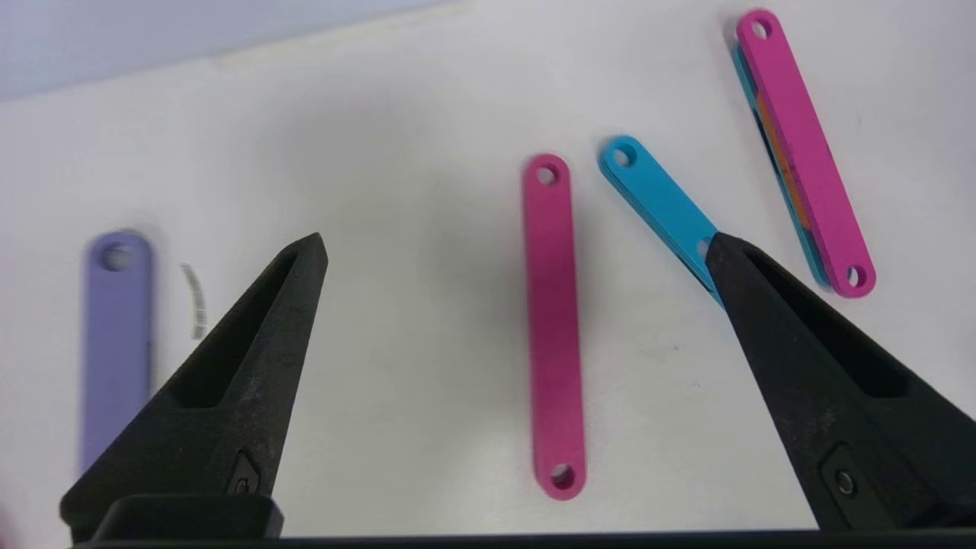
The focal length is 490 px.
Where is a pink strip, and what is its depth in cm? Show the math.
Location: (550, 258)
Edges: (547, 154), (561, 500)
Size in the image = sqrt((561 - 547)^2 + (500 - 154)^2) = 346 px
True size ≈ 13.1 cm
Depth = focal length * true size / size in the image = 490 * 13.1 / 346 = 18.6 cm
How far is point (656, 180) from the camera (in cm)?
19.9
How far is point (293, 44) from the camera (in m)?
0.193
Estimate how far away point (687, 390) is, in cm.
19.8
